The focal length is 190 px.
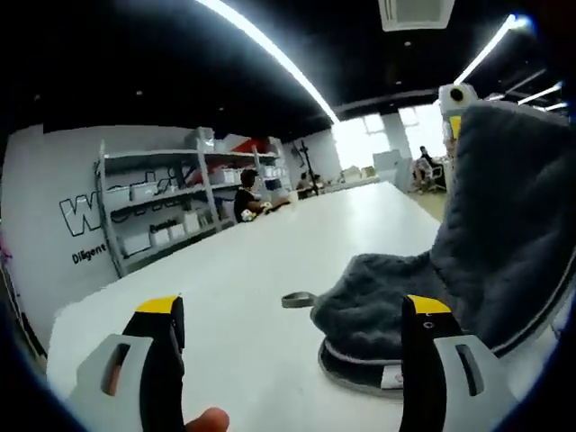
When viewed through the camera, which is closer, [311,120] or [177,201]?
[177,201]

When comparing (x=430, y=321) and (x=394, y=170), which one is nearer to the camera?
(x=430, y=321)

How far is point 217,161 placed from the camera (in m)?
3.314

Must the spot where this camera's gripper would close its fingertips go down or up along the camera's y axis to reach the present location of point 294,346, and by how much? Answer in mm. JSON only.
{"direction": "down", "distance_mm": 94}

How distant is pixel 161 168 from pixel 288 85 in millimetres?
2641

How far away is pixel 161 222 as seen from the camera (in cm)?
230.2

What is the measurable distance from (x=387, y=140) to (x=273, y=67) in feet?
14.109

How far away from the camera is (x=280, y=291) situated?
312 mm

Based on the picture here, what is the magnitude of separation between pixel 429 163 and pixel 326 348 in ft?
18.944

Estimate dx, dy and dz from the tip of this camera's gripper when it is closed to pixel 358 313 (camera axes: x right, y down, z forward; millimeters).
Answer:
(66, 41, 31)

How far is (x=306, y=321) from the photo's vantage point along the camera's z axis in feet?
0.709

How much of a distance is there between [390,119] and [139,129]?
6.403m

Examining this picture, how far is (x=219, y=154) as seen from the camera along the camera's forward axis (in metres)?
2.839

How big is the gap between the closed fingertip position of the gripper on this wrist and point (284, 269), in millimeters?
285

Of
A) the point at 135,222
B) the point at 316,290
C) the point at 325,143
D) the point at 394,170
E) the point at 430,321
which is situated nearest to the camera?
the point at 430,321

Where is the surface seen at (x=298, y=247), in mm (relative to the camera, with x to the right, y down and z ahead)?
(19, 88, 524)

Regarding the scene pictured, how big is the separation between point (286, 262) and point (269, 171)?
3.918 meters

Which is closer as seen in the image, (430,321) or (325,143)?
(430,321)

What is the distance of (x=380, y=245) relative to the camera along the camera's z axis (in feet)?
1.252

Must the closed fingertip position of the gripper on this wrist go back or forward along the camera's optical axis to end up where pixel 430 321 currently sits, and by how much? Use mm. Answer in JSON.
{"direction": "back", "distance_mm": 63}

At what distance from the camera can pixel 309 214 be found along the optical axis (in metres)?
1.018

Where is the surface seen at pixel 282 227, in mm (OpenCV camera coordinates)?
(-43, 51, 881)

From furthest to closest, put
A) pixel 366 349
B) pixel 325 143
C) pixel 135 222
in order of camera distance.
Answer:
pixel 325 143, pixel 135 222, pixel 366 349

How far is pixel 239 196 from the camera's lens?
2.096 meters

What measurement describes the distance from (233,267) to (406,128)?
6335mm

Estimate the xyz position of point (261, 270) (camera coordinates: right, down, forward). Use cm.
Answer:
(-7.0, 12.6, 42.6)

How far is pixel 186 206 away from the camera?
2.757 m
